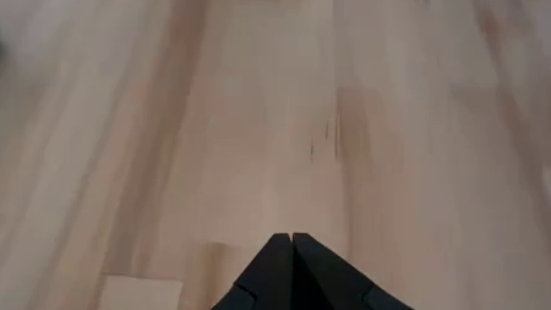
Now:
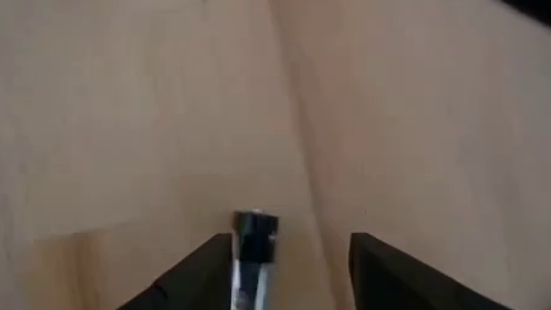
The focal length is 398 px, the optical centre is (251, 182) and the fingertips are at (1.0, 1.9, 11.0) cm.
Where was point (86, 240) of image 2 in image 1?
[219, 248]
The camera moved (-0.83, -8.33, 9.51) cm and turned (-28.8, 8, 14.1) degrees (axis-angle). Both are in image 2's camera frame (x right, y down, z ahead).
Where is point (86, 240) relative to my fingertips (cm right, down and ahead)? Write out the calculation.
Match in image 1: (219, 248)
Lens distortion: small
Without the rotation = (219, 248) rotated by (28.8, -8, -14.1) degrees = (151, 57)
Parallax in y = 57 - 240 = -183 px
Pixels from centre = 57 - 182 = -125 px
Depth = (focal length · move down - pixels from centre · move ahead) / parallax = (398 · (-8.33) - (-125) · 9.51) / (-183) = (-3315.34 - (-1188.75)) / (-183) = -2126.59 / (-183) = 11.6 cm
Right of the camera = (x - centre x) · depth / focal length = (86 - 251) · 11.6 / 398 = -4.8 cm
Down from the camera = (y - centre y) · depth / focal length = (240 - 182) · 11.6 / 398 = 1.7 cm
From the fingertips = (right, down, depth) - fingertips = (-4.8, 1.7, 11.6) - (1.0, 1.9, 11.0) = (-5.8, -0.2, 0.6) cm
Is that point where the fingertips would close? no
